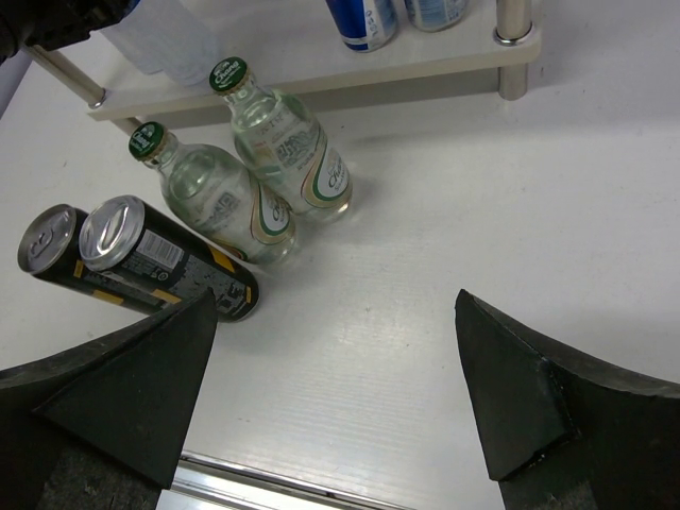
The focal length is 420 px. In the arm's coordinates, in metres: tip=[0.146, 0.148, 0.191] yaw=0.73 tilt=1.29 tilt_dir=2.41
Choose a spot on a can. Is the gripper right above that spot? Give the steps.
Can: at (133, 244)
Spot straight below the gripper: (428, 369)
Error right in the image ≈ -0.158 m
Error up in the image ≈ 0.065 m
Image right, in the arm's axes = (cos(yaw), sin(yaw)) = (cos(0.73), sin(0.73)) = (0.745, 0.667)
Image up, in the arm's axes = (-sin(yaw), cos(yaw)) = (-0.667, 0.745)
Move = error right · image right + error up · image up = -0.158 · (0.745, 0.667) + 0.065 · (-0.667, 0.745) = (-0.161, -0.057) m
Goal = tip + move = (0.146, 0.148) + (-0.161, -0.057) = (-0.015, 0.091) m
Distance to move = √((-0.161)² + (-0.057)²) = 0.171 m
Lined up (within 0.02 m)? 0.171 ≥ 0.02, so no
